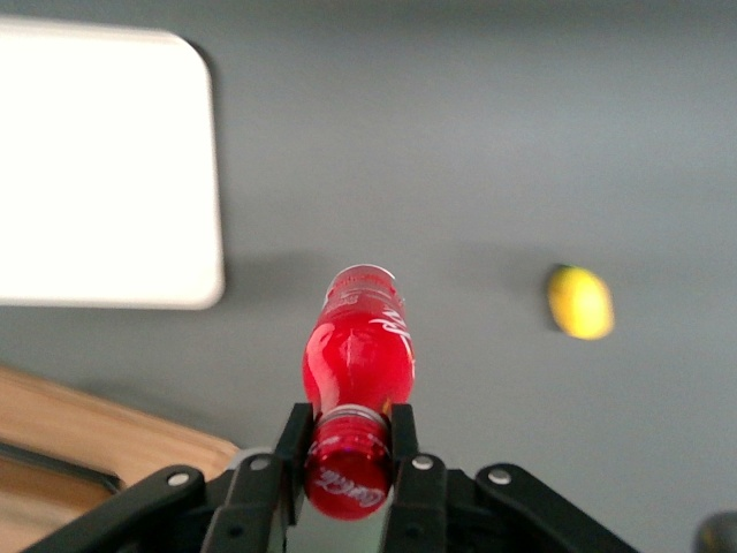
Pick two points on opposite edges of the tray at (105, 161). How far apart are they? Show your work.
Real size: about 27.2 cm
Edges: (112, 27), (112, 308)
Size in pixels = 308 - 27 = 281 px
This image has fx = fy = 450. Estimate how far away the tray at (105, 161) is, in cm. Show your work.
Depth = focal length * real size / size in pixels = 450 * 27.2 / 281 = 43.6 cm
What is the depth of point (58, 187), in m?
0.425
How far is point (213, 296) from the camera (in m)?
0.479
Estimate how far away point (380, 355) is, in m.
0.162
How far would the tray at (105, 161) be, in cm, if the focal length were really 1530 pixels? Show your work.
Depth = focal length * real size / size in pixels = 1530 * 27.2 / 281 = 148.1 cm
